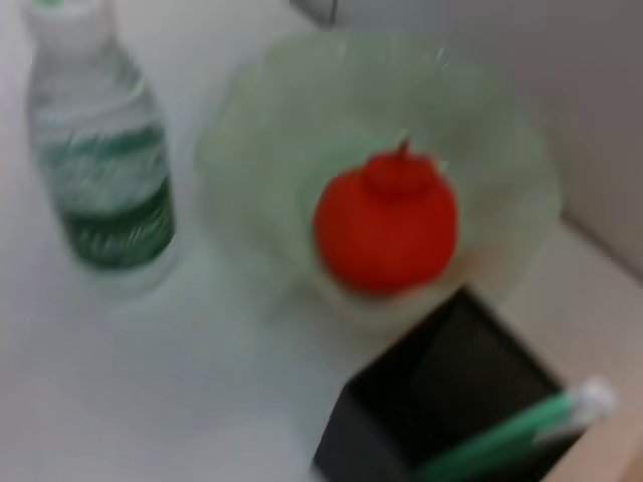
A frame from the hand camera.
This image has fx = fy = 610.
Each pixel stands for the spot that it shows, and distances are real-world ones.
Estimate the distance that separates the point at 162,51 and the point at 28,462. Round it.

30 cm

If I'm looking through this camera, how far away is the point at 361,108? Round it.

44 cm

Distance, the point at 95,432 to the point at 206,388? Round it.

6 cm

